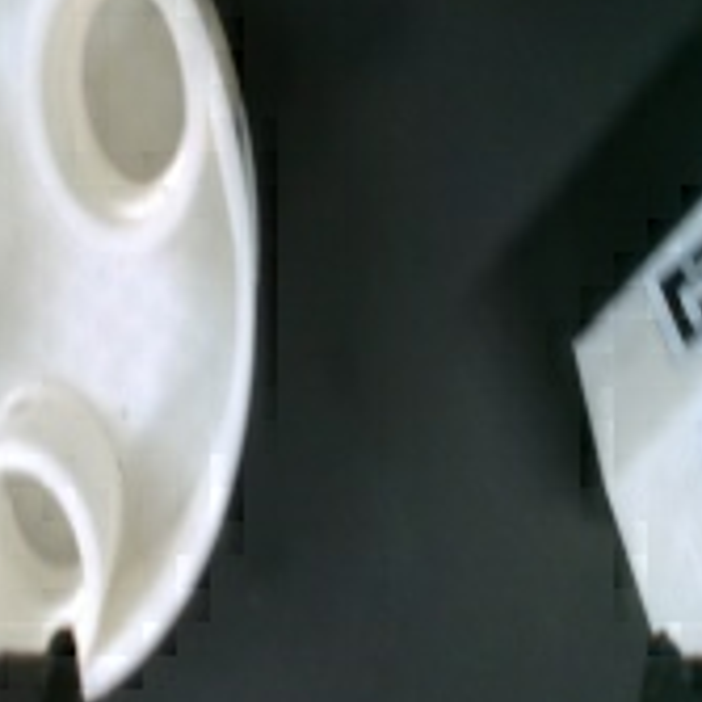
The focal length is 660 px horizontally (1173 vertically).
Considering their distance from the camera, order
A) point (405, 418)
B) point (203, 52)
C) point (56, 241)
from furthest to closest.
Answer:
1. point (405, 418)
2. point (56, 241)
3. point (203, 52)

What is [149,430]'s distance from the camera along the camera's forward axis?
149mm

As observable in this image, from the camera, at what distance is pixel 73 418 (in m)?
0.138

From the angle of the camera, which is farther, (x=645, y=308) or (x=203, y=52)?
(x=645, y=308)

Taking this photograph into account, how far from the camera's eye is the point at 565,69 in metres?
0.155

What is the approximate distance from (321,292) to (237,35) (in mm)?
38

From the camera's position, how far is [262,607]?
0.555 feet

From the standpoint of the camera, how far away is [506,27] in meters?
0.152

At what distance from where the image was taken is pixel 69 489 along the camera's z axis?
128mm

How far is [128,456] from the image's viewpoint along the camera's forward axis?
0.488ft

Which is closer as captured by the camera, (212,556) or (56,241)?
(56,241)

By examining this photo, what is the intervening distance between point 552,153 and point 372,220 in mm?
43

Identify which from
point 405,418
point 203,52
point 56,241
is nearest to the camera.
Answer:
point 203,52

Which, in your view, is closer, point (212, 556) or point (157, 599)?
point (157, 599)

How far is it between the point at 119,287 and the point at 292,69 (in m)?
0.047

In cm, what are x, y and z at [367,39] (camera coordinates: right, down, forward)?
(0.4, -3.9, 14.9)

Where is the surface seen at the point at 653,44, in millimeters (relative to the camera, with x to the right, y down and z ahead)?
(69, -39, 156)

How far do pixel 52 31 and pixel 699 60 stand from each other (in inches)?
5.55

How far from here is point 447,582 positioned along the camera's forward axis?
17.3 centimetres

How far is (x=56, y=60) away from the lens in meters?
0.128

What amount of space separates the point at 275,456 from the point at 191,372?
2.5 centimetres

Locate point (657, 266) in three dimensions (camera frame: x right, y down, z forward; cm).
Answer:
(7.1, -1.1, 15.8)
